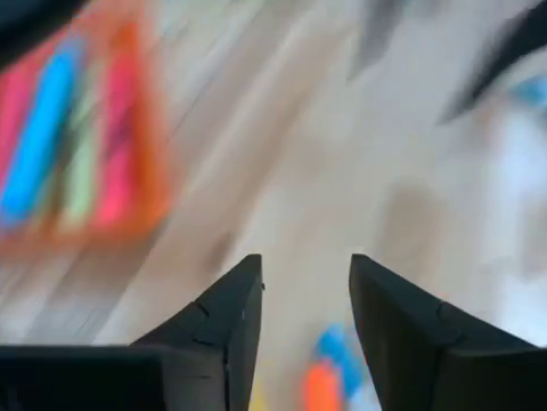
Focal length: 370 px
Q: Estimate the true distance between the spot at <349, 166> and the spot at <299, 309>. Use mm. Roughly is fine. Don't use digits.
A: one hundred eighteen millimetres
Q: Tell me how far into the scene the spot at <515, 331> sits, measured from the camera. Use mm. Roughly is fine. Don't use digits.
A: two hundred fifty-eight millimetres
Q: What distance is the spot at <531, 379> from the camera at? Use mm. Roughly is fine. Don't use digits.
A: forty-one millimetres
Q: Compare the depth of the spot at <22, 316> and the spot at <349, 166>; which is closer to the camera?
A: the spot at <22, 316>
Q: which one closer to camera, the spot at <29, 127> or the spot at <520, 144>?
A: the spot at <29, 127>
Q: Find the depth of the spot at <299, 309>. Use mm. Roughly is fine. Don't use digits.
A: two hundred twenty-eight millimetres
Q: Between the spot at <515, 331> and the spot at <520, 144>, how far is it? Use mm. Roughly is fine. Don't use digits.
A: one hundred seventy-nine millimetres
